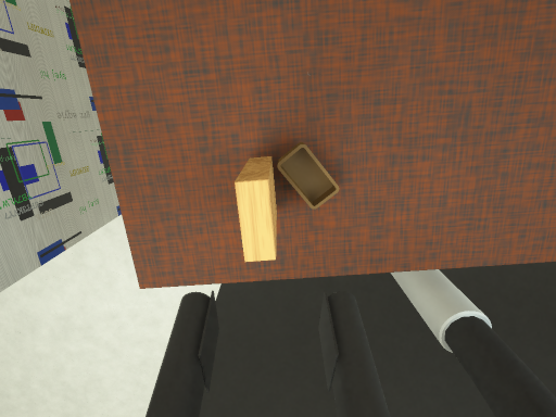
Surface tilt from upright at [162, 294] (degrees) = 90
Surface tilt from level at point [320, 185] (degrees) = 1
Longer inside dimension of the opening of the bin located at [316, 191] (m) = 0.078
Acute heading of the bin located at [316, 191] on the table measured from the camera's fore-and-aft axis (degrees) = 40
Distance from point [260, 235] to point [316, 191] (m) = 0.177
